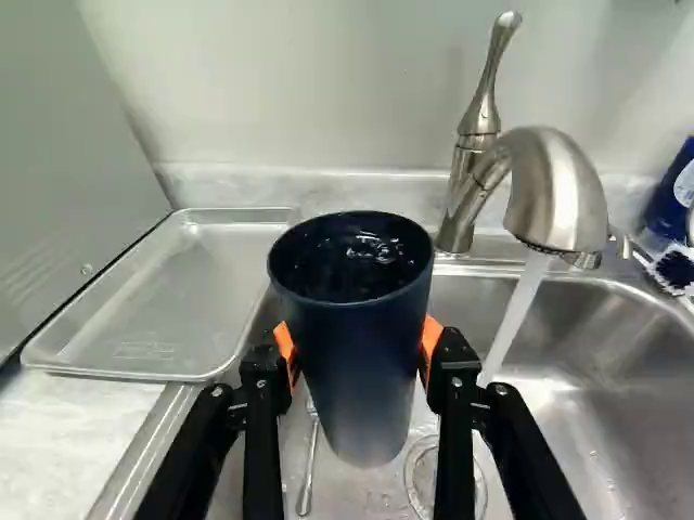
* **the sink located at [580, 421] to the rimmed metal tray located at [163, 299] straight line:** 63.9 centimeters
* **the sink located at [580, 421] observed depth:** 39.7 centimeters
* **the point at [194, 293] or the faucet located at [558, 196] farther away:** The point at [194, 293]
* **spatial distance the point at [194, 293] to the point at [79, 195]:** 18.1 centimeters
* **depth of the rimmed metal tray located at [163, 299]:** 33.8 centimeters
* **the point at [71, 322] vs the point at [593, 122] nearer:** The point at [71, 322]
